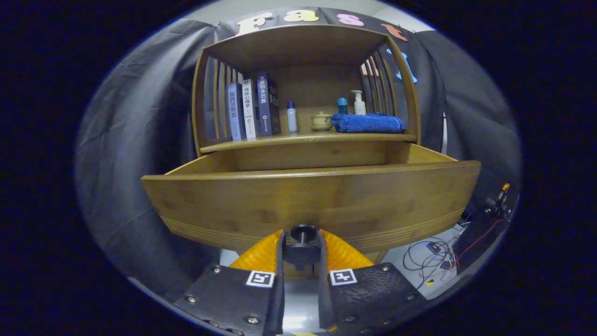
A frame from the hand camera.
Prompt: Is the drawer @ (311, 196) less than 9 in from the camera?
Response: Yes

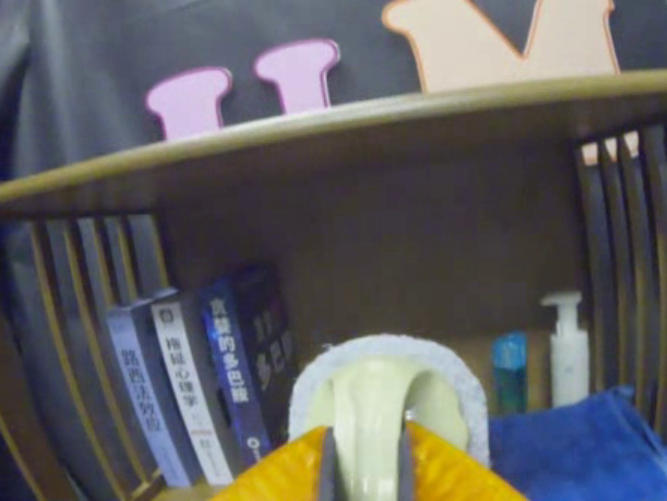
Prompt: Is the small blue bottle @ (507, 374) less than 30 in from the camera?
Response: Yes

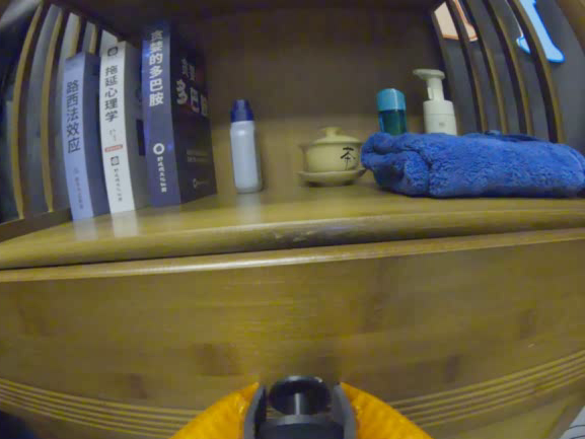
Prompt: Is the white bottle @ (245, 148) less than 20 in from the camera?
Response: Yes

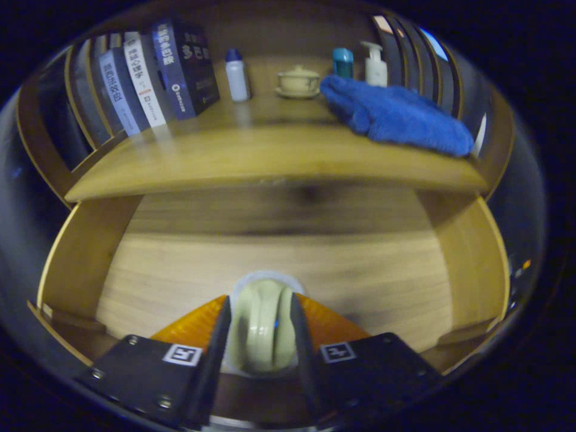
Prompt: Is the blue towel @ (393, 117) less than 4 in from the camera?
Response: No

